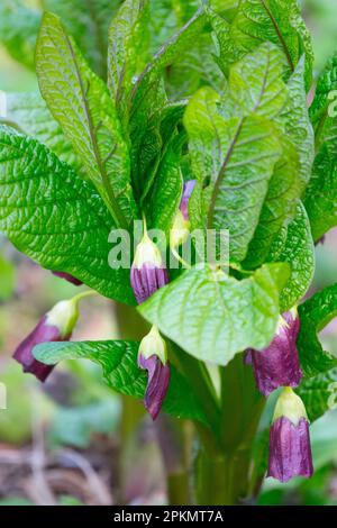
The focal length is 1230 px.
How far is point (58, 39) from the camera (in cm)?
39.1
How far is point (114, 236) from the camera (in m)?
0.438
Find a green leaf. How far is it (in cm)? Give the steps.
Pixel: (85, 117)
Opposite edges: (43, 18), (130, 218)
Span in pixels = sqrt((130 - 43)^2 + (218 - 18)^2) = 218 px
Real span: about 7.2 cm
Depth = focal length * real span / span in pixels = 1230 * 7.2 / 218 = 40.6 cm
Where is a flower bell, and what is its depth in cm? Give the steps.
Pixel: (290, 439)
Opposite edges: (287, 481), (289, 387)
Span in pixels = sqrt((289 - 287)^2 + (481 - 387)^2) = 94 px
Real span: about 3.2 cm
Depth = focal length * real span / span in pixels = 1230 * 3.2 / 94 = 41.9 cm
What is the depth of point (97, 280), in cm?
43.8
